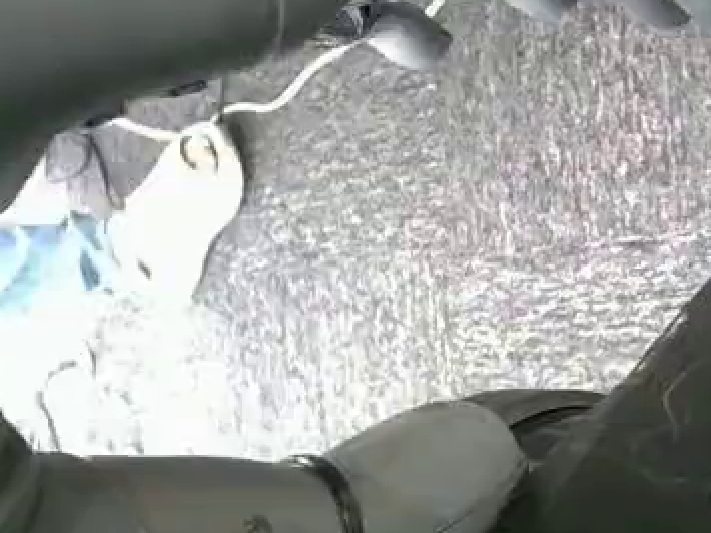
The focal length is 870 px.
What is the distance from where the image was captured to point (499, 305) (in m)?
0.75

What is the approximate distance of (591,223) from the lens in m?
0.67

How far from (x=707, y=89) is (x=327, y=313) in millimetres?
493

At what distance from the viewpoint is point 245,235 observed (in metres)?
1.08

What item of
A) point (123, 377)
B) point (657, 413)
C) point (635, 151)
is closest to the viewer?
point (657, 413)

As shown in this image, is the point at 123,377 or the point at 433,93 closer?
the point at 433,93

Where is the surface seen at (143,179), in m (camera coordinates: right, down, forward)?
(-0.288, -0.124, 1.304)

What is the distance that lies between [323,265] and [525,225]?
0.29m

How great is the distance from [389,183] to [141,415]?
0.61m

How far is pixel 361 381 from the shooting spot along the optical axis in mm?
902

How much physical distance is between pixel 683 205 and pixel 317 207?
1.515 feet

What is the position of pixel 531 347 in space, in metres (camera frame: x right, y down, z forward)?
(0.147, 0.068, 0.716)

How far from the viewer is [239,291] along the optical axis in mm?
1093

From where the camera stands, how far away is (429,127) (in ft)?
2.70

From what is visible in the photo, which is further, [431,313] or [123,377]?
[123,377]

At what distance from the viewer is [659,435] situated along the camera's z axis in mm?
88

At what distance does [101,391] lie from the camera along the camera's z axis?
1.41 metres

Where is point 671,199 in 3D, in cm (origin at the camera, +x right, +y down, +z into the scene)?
(22.9, -4.9, 60.4)

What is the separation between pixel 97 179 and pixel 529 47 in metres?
0.88

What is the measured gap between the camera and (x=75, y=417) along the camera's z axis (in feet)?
4.88

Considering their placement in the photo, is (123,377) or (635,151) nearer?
(635,151)

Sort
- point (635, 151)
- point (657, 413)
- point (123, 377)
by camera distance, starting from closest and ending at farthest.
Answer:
1. point (657, 413)
2. point (635, 151)
3. point (123, 377)

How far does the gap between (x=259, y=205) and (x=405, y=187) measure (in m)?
0.26
